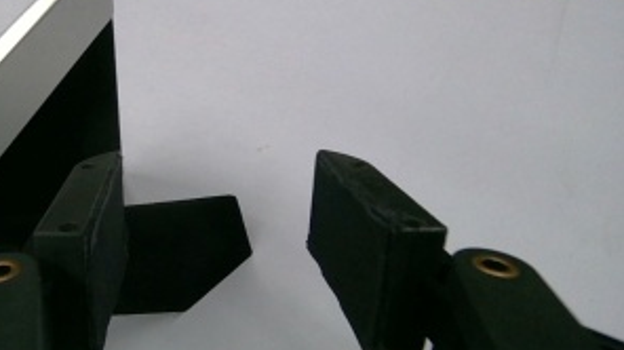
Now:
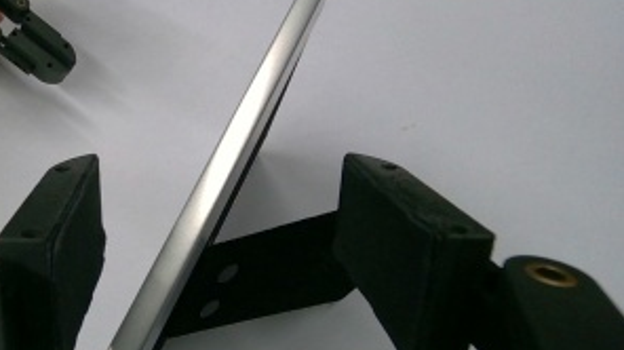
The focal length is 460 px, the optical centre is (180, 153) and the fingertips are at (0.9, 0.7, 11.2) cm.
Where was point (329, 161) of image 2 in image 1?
[189, 180]
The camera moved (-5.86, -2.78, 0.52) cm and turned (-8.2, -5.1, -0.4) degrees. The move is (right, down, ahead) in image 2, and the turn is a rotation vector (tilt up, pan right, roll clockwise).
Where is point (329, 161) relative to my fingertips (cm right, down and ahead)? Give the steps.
Same point in image 1: (189, 180)
Lens distortion: small
Without the rotation = (189, 180) rotated by (8.2, 5.1, 0.4) degrees = (230, 114)
Parallax in x = 230 - 329 = -99 px
Pixels from centre = 230 - 180 = 50 px
Depth = (focal length · move right - pixels from centre · move ahead) / parallax = (460 · (-5.86) - 50 · 0.52) / (-99) = (-2695.6 - 26) / (-99) = -2721.6 / (-99) = 27.5 cm
Right of the camera = (x - centre x) · depth / focal length = (329 - 180) · 27.5 / 460 = 8.9 cm
Down from the camera = (y - centre y) · depth / focal length = (161 - 153) · 27.5 / 460 = 0.5 cm
From the fingertips = (right, down, depth) - fingertips = (8.9, 0.5, 27.5) - (0.9, 0.7, 11.2) = (8.0, -0.2, 16.3) cm
Is that point where the fingertips would close? no
